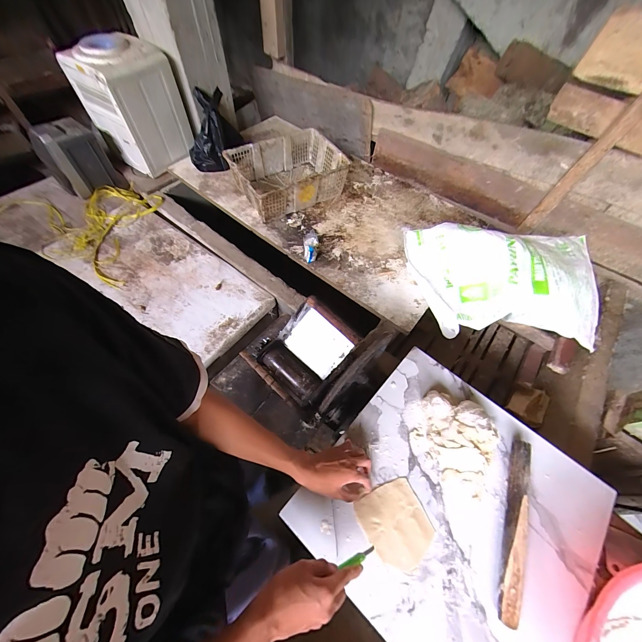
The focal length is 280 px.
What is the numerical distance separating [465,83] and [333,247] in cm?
180.3

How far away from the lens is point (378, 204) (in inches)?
51.09

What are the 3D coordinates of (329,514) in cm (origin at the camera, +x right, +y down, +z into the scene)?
(1.6, 37.2, 53.6)

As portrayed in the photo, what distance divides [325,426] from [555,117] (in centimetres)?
143.9

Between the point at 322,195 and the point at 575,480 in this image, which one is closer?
the point at 575,480

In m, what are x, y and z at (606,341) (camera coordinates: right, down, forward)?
(1.030, 0.072, 1.005)

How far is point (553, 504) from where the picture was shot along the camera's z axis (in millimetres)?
563

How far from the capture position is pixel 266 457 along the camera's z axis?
45.6cm

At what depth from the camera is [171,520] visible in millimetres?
313

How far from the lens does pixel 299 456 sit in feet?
1.641

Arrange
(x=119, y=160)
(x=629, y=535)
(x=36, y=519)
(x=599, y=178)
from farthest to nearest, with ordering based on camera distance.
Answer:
(x=119, y=160), (x=599, y=178), (x=629, y=535), (x=36, y=519)

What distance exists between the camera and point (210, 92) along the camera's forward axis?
1.122m

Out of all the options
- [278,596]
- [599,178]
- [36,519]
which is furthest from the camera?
[599,178]

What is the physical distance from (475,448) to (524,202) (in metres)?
1.186

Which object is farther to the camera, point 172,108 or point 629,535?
point 172,108

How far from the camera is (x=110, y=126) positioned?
1126mm

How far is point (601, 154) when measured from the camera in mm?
1011

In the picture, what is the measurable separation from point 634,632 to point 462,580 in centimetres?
28.9

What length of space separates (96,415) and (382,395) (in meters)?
0.553

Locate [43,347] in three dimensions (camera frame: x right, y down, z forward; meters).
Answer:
(-0.186, 0.018, 0.187)

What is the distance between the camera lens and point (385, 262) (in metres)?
1.134

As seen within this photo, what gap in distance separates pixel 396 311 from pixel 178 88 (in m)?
1.151

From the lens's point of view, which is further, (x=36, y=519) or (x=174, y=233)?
(x=174, y=233)
